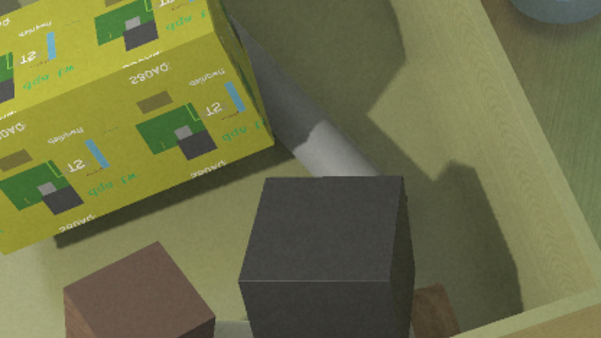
How far is the spot at pixel (318, 155) from where the picture was taken in centimeters? No need to be exact.

Maybe 48 centimetres.

How far is the spot at pixel (574, 26) from where the picture was taken in centimeters? No need to be exact.

Maybe 52 centimetres.

How far is the spot at pixel (168, 142) from where the picture was taken in centimeters? No need to be exact.

Maybe 45 centimetres.

How far is the box at pixel (85, 103) from where the picture was taken in centimeters? No need to be exact.

Maybe 43 centimetres.

How far is the block at pixel (137, 330) from where the picture was taken in centimeters? No need to be exact.

Maybe 37 centimetres.

How far is the spot at pixel (152, 275) from where the picture was taken in centimeters? No need to be exact.

Maybe 38 centimetres.

What's the distance from my viewpoint to the spot at pixel (187, 220) in centimeters? No need to be exact.

That's 50 centimetres.

